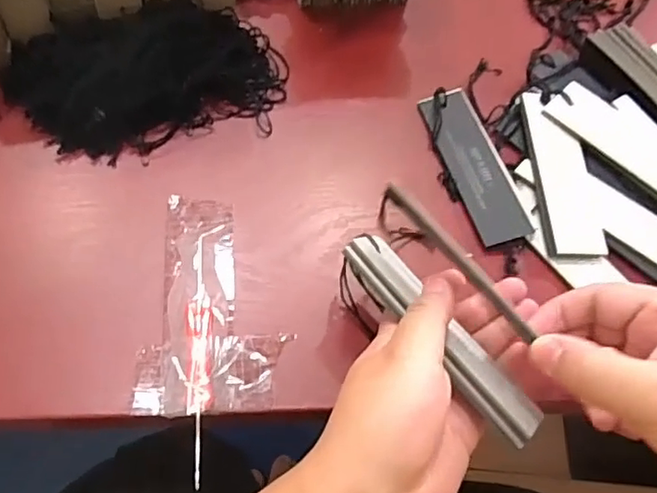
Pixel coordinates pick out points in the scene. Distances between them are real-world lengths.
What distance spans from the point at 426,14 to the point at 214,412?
37.1 centimetres

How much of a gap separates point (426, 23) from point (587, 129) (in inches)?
6.24

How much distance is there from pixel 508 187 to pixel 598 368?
7.04 inches

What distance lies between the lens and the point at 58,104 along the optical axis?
0.360 metres

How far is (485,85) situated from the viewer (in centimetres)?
45.6

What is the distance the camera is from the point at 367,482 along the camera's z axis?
0.221 m

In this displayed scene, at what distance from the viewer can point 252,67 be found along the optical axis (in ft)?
1.397

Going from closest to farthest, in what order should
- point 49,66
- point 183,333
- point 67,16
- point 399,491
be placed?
point 399,491, point 183,333, point 49,66, point 67,16

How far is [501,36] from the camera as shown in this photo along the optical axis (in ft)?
1.615

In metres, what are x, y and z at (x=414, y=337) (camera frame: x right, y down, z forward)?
(0.036, 0.041, 0.248)

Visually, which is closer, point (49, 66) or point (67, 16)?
point (49, 66)

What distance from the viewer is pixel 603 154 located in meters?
0.405

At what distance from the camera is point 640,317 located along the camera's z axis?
0.870 ft

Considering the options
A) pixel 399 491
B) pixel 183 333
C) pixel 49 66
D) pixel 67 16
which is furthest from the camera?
pixel 67 16

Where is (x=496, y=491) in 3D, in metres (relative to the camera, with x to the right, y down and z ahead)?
(0.124, 0.187, 0.424)

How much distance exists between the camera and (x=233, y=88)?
0.413 m

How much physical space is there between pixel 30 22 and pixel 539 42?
0.391 metres

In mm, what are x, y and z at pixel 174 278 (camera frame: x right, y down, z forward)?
(-94, 20, 330)

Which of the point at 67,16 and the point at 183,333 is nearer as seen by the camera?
the point at 183,333

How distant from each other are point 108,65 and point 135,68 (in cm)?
1.8

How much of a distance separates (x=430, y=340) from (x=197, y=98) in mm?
250

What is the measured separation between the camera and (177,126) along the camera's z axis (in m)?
0.393
